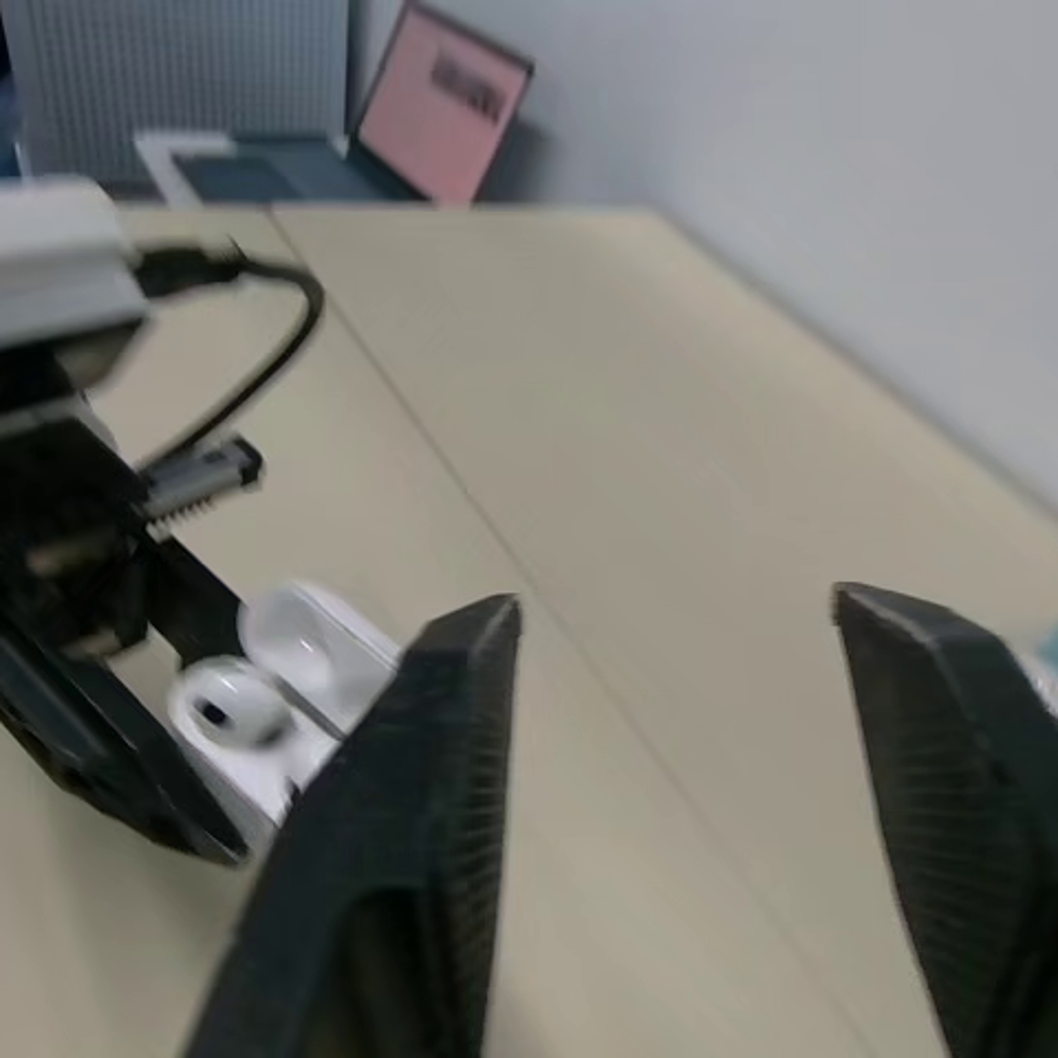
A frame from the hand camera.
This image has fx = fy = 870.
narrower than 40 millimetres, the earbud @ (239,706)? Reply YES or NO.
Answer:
YES
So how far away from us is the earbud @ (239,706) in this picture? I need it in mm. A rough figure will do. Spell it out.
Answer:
one hundred seventy-six millimetres
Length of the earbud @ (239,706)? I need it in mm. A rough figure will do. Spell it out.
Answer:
twenty-three millimetres
